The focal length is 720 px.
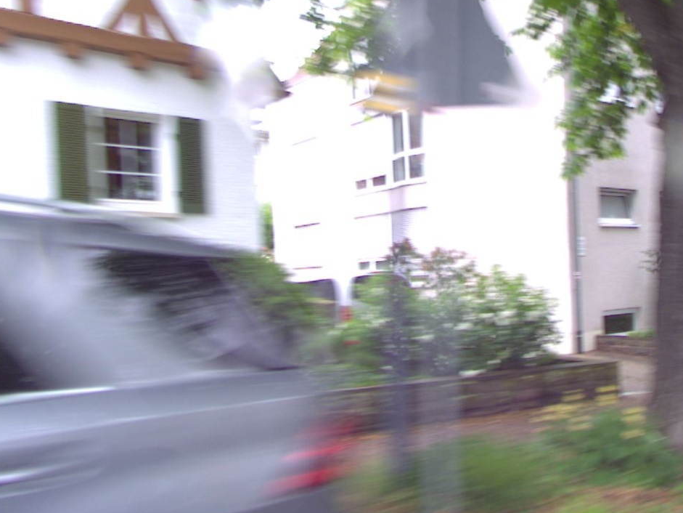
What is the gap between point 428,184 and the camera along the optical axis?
62.0ft

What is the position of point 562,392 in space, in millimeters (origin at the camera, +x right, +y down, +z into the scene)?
(2952, 1732, 9278)

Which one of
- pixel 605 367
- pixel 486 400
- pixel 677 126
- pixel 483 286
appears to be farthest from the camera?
pixel 483 286

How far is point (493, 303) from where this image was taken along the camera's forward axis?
1054 cm

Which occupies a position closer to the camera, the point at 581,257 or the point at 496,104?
the point at 496,104

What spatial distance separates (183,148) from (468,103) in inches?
310

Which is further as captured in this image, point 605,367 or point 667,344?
point 605,367

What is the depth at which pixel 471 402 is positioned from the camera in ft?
27.2

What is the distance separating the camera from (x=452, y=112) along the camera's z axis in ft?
9.47

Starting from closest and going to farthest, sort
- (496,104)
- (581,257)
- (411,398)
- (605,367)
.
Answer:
(496,104) < (411,398) < (605,367) < (581,257)

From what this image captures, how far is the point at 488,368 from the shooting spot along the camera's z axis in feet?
28.5

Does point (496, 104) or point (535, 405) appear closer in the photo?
point (496, 104)

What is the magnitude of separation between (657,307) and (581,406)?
3776 mm

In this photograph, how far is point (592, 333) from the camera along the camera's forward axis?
50.4ft

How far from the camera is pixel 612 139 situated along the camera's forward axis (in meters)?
11.1

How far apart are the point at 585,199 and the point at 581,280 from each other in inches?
68.5

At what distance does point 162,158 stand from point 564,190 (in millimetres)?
8699

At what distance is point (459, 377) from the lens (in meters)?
8.29

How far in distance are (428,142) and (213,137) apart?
9297 millimetres

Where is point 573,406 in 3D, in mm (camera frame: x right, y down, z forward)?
(2980, 1848, 8940)

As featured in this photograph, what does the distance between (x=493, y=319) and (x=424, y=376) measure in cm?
110

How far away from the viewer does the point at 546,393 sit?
914 centimetres

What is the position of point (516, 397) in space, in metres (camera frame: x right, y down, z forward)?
(2.20, 1.70, 8.80)
